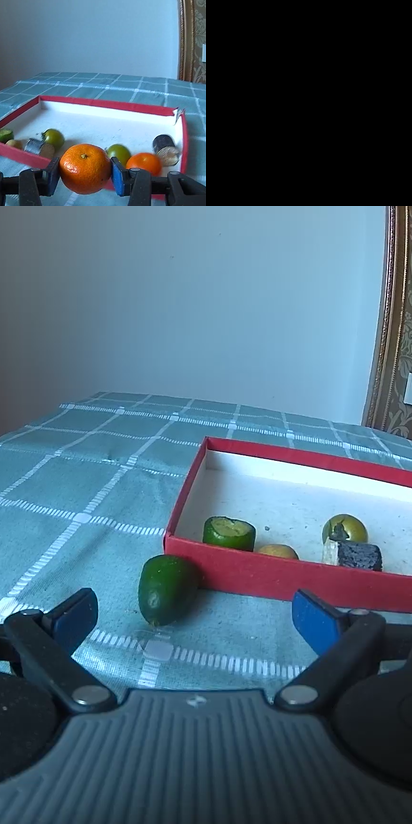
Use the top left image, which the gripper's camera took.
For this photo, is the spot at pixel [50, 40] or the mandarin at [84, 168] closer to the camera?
mandarin at [84, 168]
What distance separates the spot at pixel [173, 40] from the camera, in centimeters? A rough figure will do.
81
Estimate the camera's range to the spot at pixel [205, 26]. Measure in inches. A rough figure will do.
28
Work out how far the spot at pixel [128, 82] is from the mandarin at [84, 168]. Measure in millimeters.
519
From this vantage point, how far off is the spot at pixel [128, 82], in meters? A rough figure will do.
0.61
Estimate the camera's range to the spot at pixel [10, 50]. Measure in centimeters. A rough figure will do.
92
